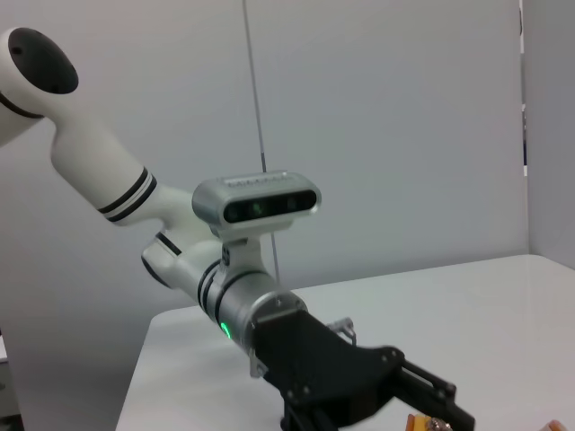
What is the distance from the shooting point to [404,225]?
0.873 metres

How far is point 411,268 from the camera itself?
885 mm

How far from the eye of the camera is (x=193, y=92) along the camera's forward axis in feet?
2.593

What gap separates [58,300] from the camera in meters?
0.791

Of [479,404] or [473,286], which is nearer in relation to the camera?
[479,404]

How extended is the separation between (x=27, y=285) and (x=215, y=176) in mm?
308

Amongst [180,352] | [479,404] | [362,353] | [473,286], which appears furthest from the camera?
[473,286]

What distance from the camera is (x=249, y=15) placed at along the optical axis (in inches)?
30.74

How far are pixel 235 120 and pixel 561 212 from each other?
0.498 meters

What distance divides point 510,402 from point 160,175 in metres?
0.553

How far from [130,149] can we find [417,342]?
0.481 m

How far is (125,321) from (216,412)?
1.117ft

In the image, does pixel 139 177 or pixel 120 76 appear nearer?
pixel 139 177

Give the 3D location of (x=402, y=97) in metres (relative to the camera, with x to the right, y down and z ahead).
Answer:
(0.167, -0.183, 0.834)

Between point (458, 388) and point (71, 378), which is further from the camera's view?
point (71, 378)

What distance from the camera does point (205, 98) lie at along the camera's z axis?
0.794 metres

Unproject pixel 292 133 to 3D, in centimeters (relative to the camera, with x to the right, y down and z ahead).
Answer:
(-0.2, -12.6, 82.2)

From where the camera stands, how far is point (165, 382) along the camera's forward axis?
58.8cm

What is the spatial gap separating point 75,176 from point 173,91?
1.050 ft

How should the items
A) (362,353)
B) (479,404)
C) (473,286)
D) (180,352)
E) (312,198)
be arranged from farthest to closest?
1. (473,286)
2. (180,352)
3. (479,404)
4. (312,198)
5. (362,353)

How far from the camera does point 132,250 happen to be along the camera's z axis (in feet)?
2.592

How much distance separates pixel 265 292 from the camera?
0.423m

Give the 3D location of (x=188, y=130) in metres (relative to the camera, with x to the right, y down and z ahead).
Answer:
(-0.155, -0.127, 0.800)
